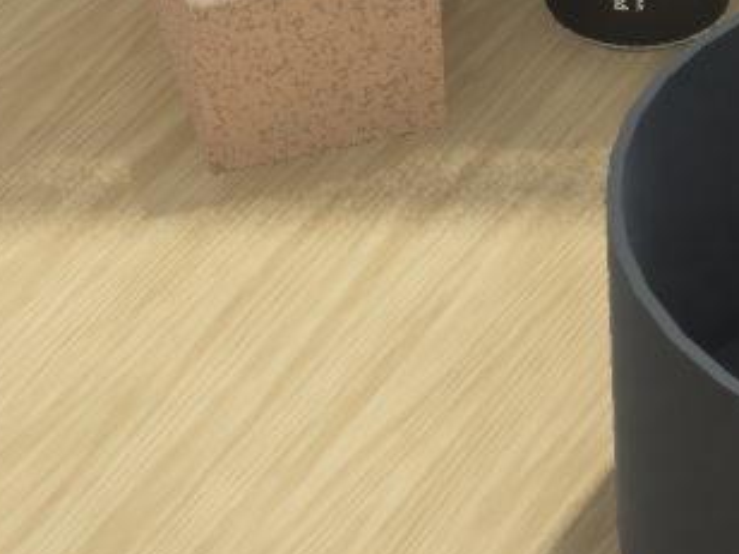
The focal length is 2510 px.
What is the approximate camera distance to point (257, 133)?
0.67 metres

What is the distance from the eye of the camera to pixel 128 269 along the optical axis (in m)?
0.65

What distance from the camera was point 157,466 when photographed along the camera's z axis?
58.9 cm

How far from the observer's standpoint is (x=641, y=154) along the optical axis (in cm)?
53.0

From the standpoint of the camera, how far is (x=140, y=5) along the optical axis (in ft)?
2.42
